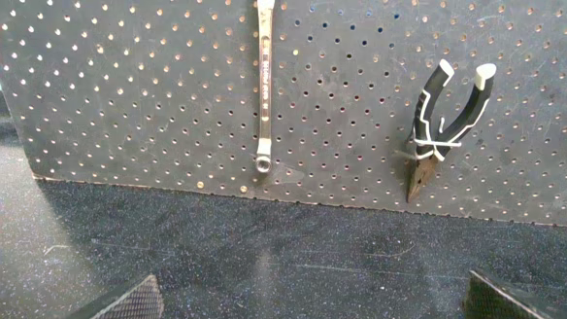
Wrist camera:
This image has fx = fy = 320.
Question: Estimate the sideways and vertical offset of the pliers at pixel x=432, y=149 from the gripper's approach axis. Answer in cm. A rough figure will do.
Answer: Move 11 cm to the right and 4 cm down.

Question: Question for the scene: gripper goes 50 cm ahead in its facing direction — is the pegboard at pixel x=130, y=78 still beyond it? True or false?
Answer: False

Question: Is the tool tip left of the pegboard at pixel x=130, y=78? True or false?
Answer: False

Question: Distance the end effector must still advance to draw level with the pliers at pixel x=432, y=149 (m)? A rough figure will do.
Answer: 0.22 m along the approach axis.

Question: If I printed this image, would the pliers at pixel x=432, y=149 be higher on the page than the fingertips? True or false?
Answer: True.

